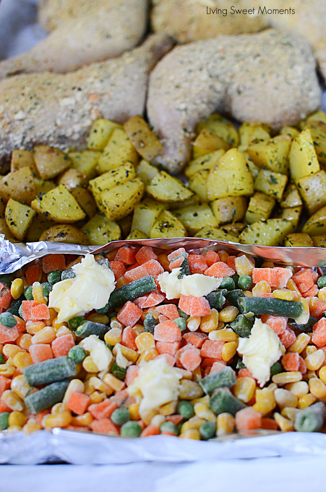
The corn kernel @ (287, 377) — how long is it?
1.1 cm.
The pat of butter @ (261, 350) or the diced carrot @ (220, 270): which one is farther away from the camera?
The diced carrot.
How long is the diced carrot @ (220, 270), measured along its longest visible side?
1.3 cm.
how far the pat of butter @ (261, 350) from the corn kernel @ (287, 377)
1.4 cm.
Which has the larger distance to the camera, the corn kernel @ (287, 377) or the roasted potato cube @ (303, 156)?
The roasted potato cube.
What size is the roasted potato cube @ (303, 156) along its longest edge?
2.8 cm.
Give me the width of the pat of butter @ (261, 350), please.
1.8 cm.
